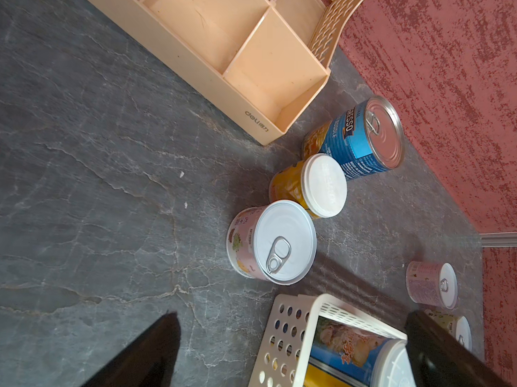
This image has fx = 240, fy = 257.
Q1. Measure the width of the small pink can at (431, 278) from the image. Reply in plain English.
A1. Width-wise, the small pink can at (431, 278) comes in at 9.5 cm.

Q2. what is distance of the small pink can at (431, 278) to the camera
Reply in plain English.
A2. The depth at the small pink can at (431, 278) is 42.8 cm.

